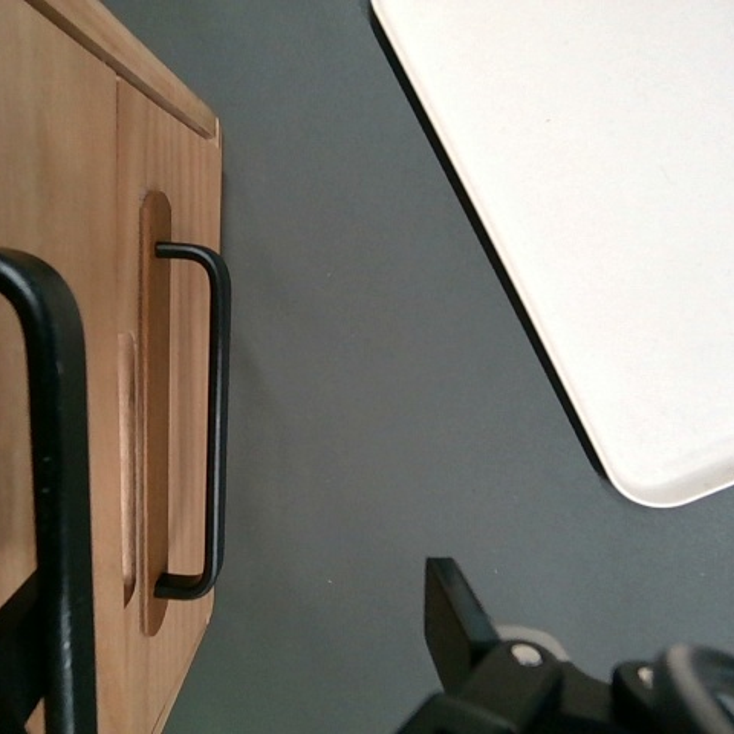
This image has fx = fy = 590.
I need to move sideways to line up with the black bar handle @ (38,294), and the move is thirty-seven millimetres left.
Relative to the gripper's fingertips, the white tray @ (600,126) is positioned one hundred ninety-two millimetres right, one hundred sixty-eight millimetres up and two hundred seven millimetres forward.
The gripper, to aim squarely at the black bar handle @ (38,294), must move in the image up.
